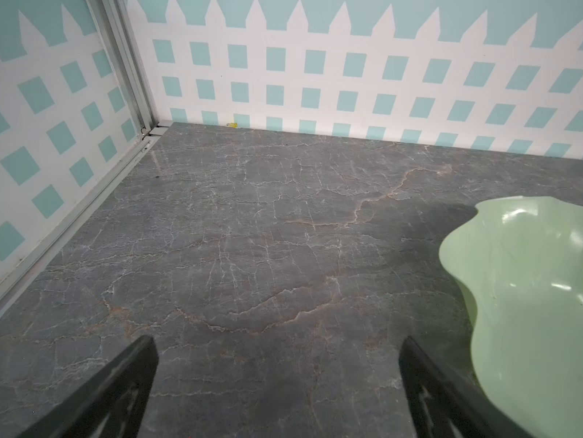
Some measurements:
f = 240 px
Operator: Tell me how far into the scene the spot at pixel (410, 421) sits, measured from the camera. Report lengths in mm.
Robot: 163
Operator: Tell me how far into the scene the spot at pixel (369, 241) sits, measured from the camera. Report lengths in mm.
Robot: 259
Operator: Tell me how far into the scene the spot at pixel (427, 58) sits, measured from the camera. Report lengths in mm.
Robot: 360
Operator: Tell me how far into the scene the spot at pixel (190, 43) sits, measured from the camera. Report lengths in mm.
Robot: 361
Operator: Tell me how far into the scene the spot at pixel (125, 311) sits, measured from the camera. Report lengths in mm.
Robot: 191
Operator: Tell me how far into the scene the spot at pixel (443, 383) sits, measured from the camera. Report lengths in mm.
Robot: 75
